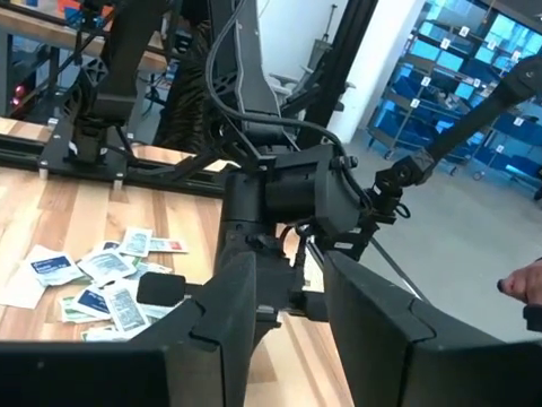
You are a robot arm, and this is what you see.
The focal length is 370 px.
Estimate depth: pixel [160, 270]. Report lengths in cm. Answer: ~44.7 centimeters
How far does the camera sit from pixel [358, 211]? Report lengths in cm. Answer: ~32.6 centimeters
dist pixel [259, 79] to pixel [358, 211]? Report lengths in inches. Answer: ~6.2 inches
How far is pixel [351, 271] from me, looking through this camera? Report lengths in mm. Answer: ~90 millimeters
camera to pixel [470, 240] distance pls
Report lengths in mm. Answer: ~3323 millimeters
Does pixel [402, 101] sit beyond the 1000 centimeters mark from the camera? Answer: Nope
